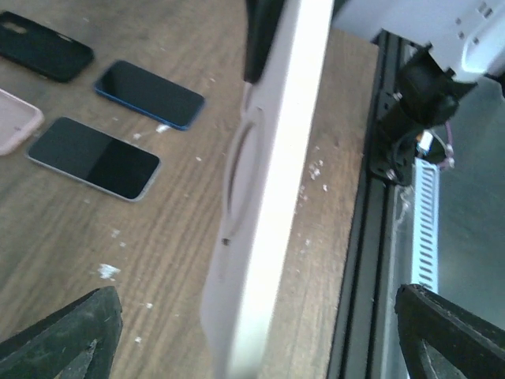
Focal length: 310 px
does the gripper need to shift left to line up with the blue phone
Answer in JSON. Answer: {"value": true}
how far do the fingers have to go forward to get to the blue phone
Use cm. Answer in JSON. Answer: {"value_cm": 39.5}
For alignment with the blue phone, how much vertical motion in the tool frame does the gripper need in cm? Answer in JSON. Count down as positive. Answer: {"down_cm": -2.6}
